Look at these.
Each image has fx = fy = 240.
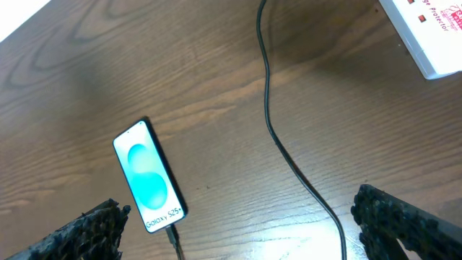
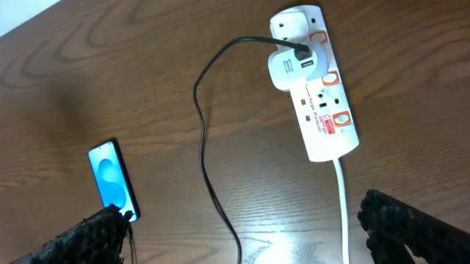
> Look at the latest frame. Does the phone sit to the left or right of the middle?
left
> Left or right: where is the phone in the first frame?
left
